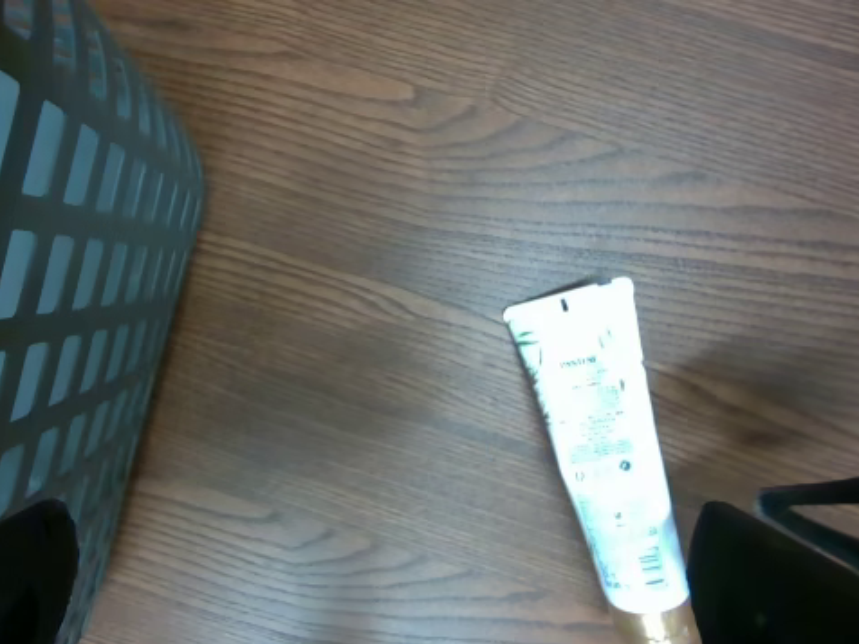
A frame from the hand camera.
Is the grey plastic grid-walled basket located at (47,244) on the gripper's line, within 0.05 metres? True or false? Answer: false
